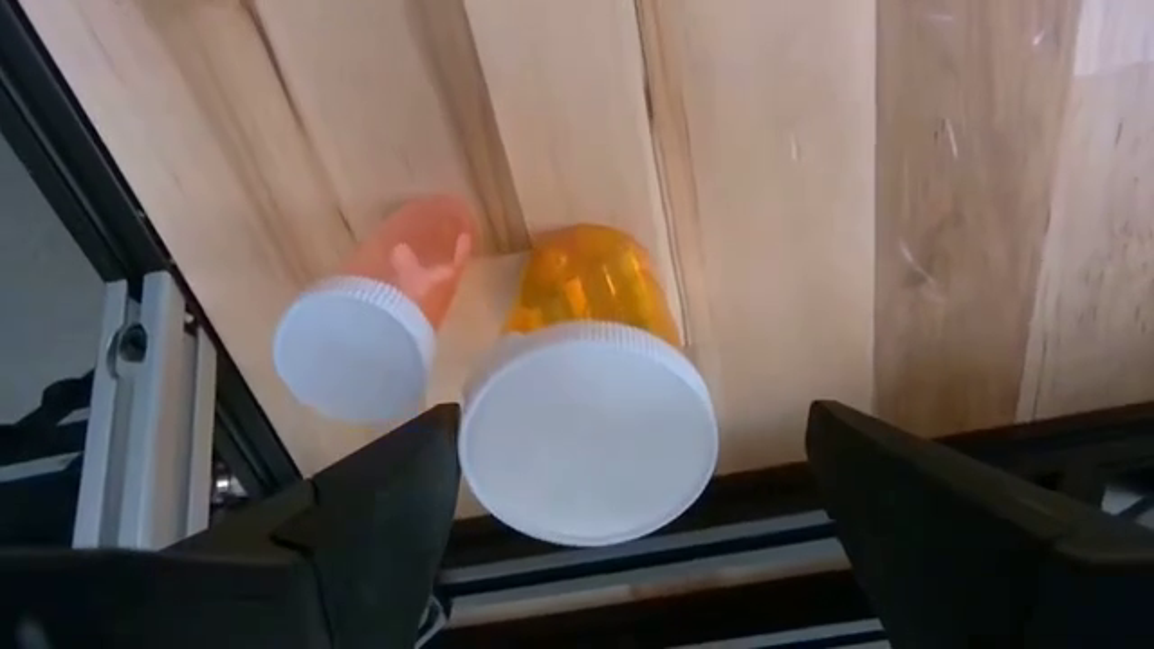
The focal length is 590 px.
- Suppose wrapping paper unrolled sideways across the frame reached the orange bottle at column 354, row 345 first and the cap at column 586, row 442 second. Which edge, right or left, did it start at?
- Left.
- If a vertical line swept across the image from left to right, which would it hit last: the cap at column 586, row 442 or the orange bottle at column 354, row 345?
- The cap.
